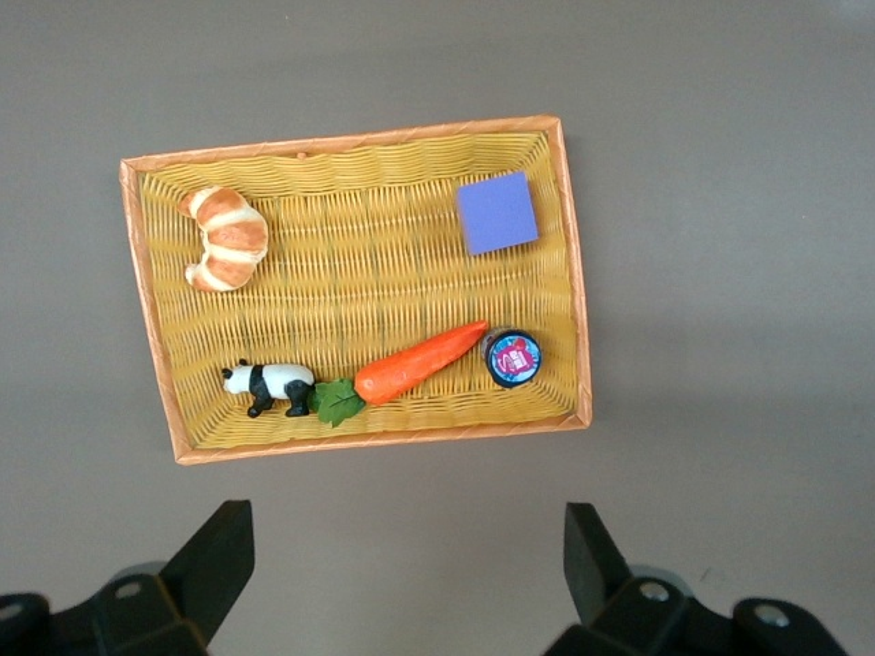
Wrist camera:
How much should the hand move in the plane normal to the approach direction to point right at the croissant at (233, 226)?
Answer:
18.1 cm to the left; 13.2 cm up
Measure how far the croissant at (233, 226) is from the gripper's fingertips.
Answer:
approx 39.9 cm
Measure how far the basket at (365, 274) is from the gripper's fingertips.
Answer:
approx 39.5 cm
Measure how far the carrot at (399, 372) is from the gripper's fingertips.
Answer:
approx 34.9 cm
